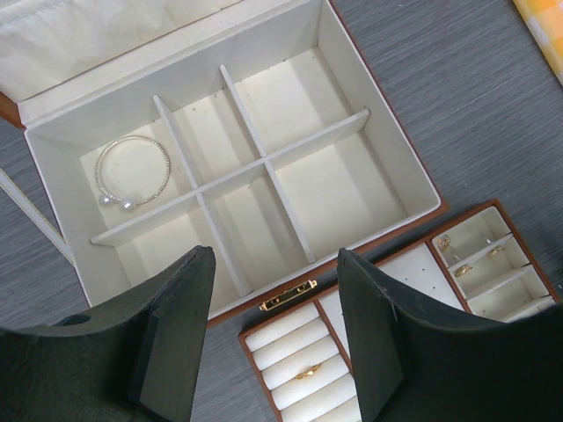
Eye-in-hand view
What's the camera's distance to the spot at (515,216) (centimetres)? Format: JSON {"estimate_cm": 27.0}
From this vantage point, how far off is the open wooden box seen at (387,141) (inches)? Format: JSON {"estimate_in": 9.5}
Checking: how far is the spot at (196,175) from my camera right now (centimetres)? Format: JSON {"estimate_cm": 25.4}
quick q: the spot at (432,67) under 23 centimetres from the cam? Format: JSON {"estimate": false}
